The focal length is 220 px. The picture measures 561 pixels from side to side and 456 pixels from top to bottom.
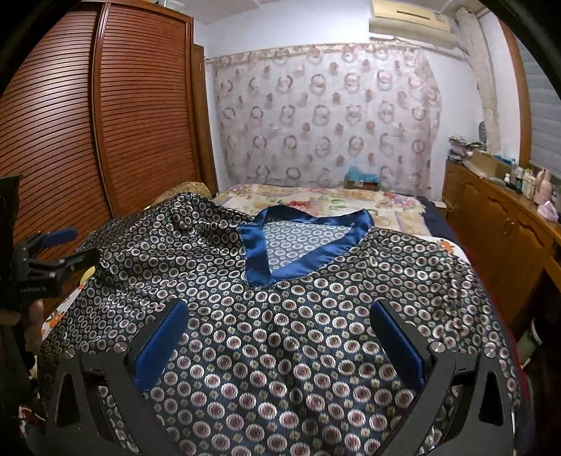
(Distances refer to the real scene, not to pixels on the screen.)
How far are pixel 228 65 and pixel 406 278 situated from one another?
2.394 meters

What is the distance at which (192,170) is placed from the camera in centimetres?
129.3

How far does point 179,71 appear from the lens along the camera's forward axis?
0.931 m

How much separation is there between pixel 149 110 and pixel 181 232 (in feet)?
3.005

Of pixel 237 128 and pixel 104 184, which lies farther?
pixel 237 128

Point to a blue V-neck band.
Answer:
(270, 241)

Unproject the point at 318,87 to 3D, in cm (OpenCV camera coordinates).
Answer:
(35.4, -136.5, 159.1)

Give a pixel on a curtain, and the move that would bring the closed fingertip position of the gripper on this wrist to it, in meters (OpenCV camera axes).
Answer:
[323, 116], offset (0.393, -1.150, 1.591)

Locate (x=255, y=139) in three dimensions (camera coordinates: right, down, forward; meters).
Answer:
(-0.239, -0.997, 2.012)

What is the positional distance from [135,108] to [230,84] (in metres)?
1.385

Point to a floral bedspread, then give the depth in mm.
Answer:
(315, 201), 1210 mm

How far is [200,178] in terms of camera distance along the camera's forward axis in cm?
137.8

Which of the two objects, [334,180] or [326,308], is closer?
[326,308]

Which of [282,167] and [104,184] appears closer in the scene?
[104,184]

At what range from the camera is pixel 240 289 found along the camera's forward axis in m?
0.275

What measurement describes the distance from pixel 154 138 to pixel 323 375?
1231mm

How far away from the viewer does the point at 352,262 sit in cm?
30.1

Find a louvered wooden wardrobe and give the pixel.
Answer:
[105,122]

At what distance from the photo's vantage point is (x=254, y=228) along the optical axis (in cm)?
40.0

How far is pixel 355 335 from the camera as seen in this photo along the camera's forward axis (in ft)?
0.626

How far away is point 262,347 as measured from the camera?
191 mm

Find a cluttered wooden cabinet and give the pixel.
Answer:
(501, 224)
